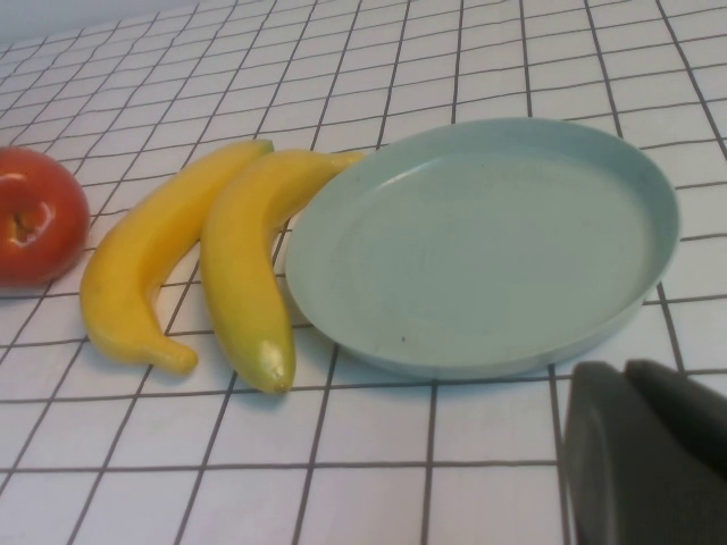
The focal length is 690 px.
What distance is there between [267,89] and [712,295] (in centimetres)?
37.8

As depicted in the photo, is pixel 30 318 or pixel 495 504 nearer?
pixel 495 504

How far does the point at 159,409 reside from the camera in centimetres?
30.4

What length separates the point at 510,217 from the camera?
339 mm

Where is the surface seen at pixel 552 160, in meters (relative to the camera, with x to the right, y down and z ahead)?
(0.100, -0.066, 0.361)

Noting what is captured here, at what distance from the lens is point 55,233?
0.391 m

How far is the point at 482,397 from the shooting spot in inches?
10.52

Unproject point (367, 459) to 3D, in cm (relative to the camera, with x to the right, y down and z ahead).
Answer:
(0.2, 6.5, 26.1)

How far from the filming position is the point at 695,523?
6.9 centimetres

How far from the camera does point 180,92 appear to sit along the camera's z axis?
1.915 feet

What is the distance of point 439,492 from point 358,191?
0.613 feet

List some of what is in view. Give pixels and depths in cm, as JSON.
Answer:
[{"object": "blue-green plate", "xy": [490, 240], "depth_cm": 33.1}, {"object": "bananas", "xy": [159, 257], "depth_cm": 36.4}, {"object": "apple", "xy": [41, 227], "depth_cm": 38.5}]

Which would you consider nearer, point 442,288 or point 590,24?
point 442,288

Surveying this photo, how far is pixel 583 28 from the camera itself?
0.483 meters

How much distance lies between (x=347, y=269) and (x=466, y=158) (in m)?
0.099

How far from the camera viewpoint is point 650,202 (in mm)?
312

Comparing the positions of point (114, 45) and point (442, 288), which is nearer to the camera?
point (442, 288)

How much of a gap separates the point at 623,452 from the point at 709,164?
30.5cm
